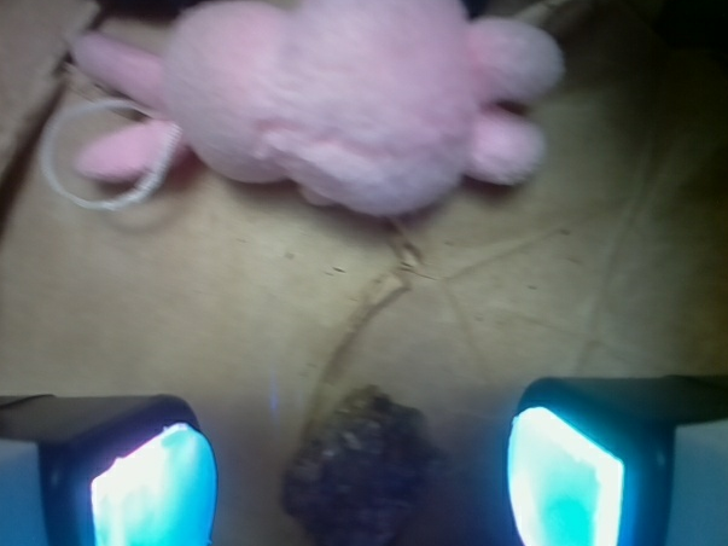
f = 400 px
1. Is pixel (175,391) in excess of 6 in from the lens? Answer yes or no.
No
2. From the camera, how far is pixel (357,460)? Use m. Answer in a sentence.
Seen from the camera, pixel (357,460) lies at a depth of 0.082 m.
